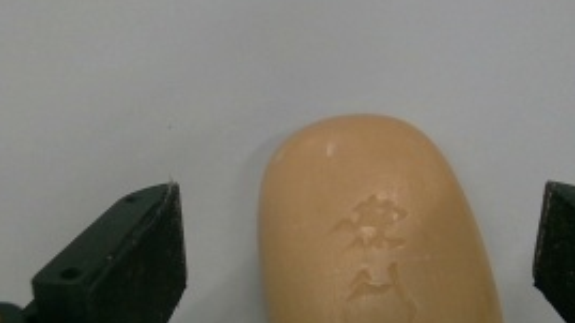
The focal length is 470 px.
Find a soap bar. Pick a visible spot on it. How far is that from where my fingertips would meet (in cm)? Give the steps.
Where the fingertips would meet: pixel (351, 212), depth ≈ 11.4 cm
Soap bar: pixel (383, 279), depth ≈ 10.8 cm
Ahead = object depth − fingertip depth = 10.8 − 11.4 = -0.6 cm
Right of the fingertips ≈ 0.7 cm
Down from the fingertips ≈ 1.5 cm
Straight-line distance = √(ahead² + right² + down²) = √((-0.6)² + 0.7² + 1.5²) = 1.8 cm
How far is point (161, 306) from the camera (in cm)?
8.5
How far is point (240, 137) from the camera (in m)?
0.152
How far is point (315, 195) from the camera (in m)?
0.119
